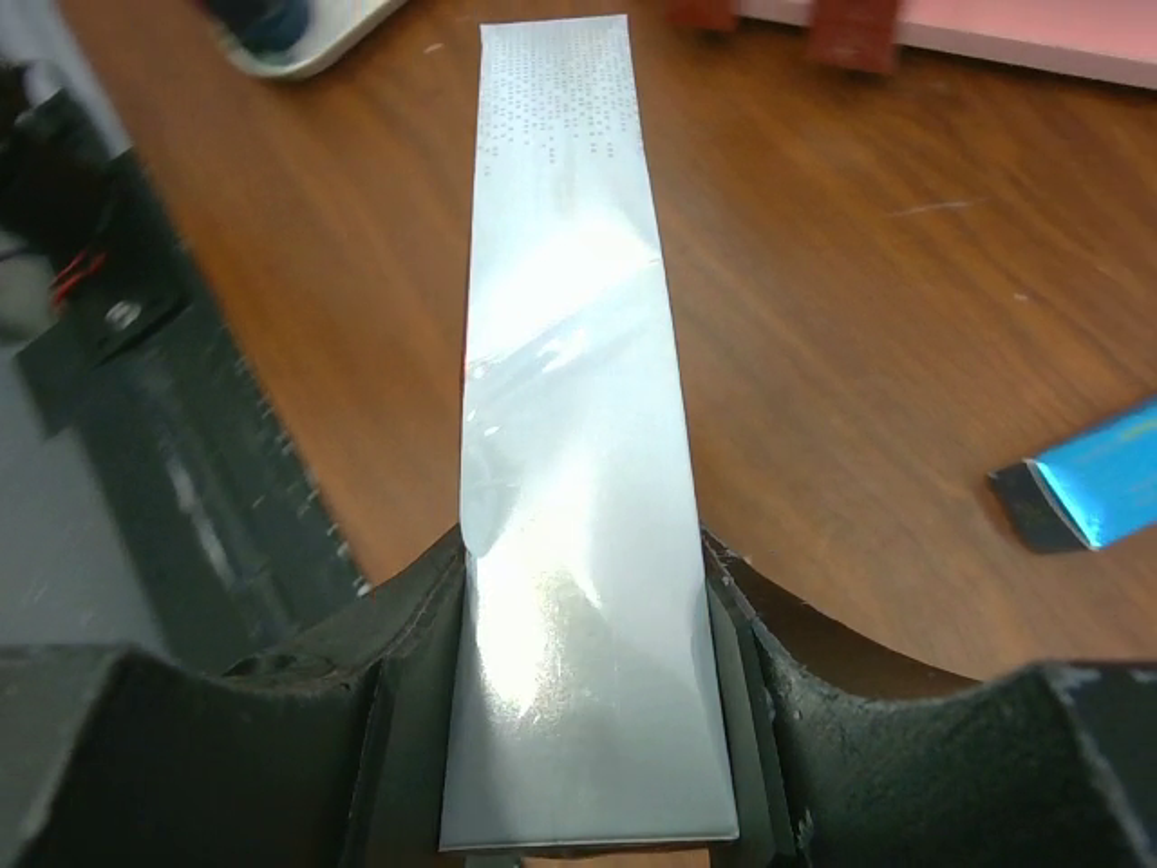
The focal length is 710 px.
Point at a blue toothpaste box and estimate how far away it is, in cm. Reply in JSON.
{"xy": [1087, 492], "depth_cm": 25.7}
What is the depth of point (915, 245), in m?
0.338
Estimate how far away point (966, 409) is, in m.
0.317
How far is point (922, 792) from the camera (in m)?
0.052
